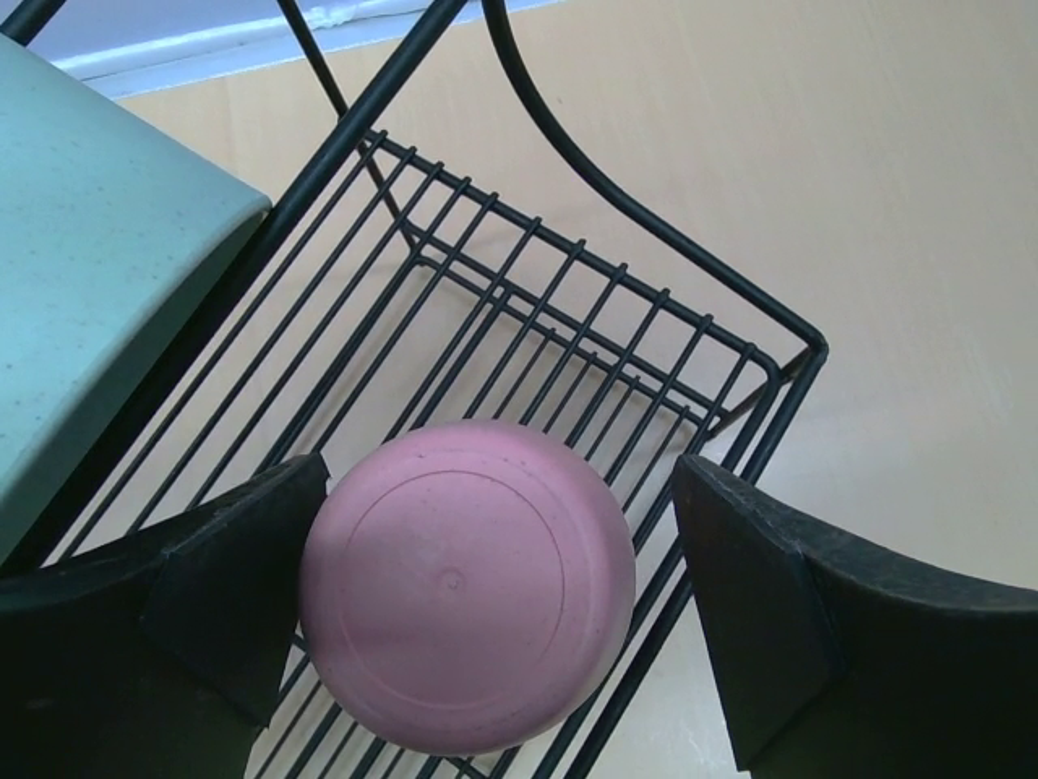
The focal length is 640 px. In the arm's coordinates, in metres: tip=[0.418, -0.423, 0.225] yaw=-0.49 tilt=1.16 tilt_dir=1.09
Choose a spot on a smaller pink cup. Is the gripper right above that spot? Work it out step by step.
Smaller pink cup: pixel (466, 583)
Going straight down, the gripper lands at: (498, 467)
Offset right in the image ≈ -0.002 m
Offset up in the image ≈ -0.026 m
Image right, in the arm's axes = (cos(yaw), sin(yaw)) = (cos(-0.49), sin(-0.49)) = (0.882, -0.471)
Image up, in the arm's axes = (-sin(yaw), cos(yaw)) = (0.471, 0.882)
Move = offset right * image right + offset up * image up = -0.002 * (0.882, -0.471) + (-0.026) * (0.471, 0.882) = (-0.014, -0.022) m
Target = tip + move = (0.418, -0.423) + (-0.014, -0.022) = (0.404, -0.445) m
Distance to move = sqrt((-0.014)^2 + (-0.022)^2) = 0.026 m
Lined up (within 0.02 m)? 0.026 >= 0.02, so no
